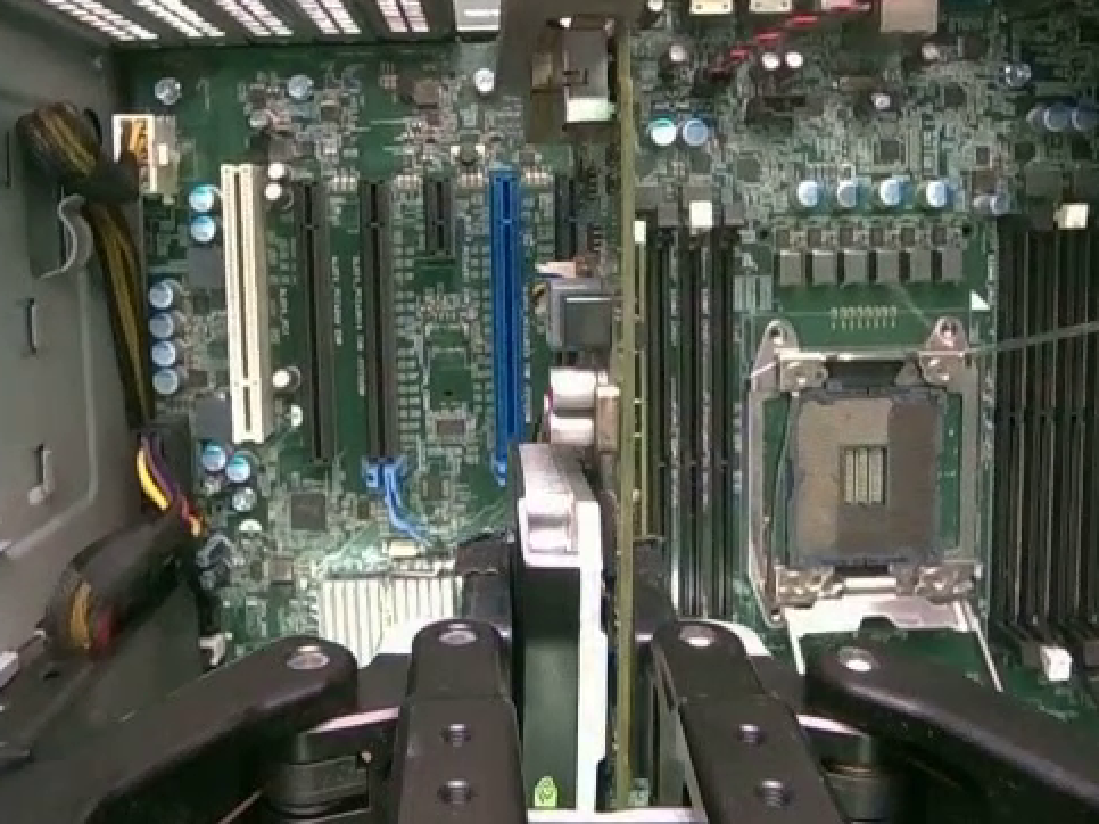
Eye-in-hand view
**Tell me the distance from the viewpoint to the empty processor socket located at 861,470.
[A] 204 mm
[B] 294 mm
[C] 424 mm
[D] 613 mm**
B

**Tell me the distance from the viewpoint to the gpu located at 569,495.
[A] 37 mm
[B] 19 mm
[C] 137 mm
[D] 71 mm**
C

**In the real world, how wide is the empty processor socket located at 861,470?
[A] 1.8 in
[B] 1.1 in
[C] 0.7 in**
A

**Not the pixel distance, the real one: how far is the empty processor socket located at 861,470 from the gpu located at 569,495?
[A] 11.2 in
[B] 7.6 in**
B

